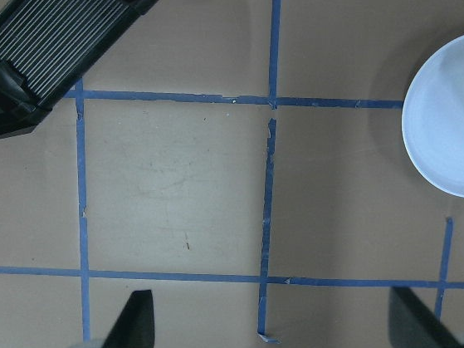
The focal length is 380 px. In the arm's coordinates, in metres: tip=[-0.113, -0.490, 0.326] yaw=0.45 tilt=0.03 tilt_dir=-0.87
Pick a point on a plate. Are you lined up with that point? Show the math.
Plate: pixel (450, 132)
Going straight down, the gripper lands at: (247, 168)
Offset right in the image ~ 0.252 m
Offset up in the image ~ 0.041 m
Image right, in the arm's axes = (cos(yaw), sin(yaw)) = (cos(0.45), sin(0.45)) = (0.900, 0.435)
Image up, in the arm's axes = (-sin(yaw), cos(yaw)) = (-0.435, 0.900)
Move = offset right * image right + offset up * image up = 0.252 * (0.900, 0.435) + 0.041 * (-0.435, 0.900) = (0.209, 0.147) m
Goal = tip + move = (-0.113, -0.490) + (0.209, 0.147) = (0.096, -0.343) m
Distance to move = sqrt(0.209**2 + 0.147**2) = 0.256 m
Lined up (within 0.02 m)? 0.256 >= 0.02, so no
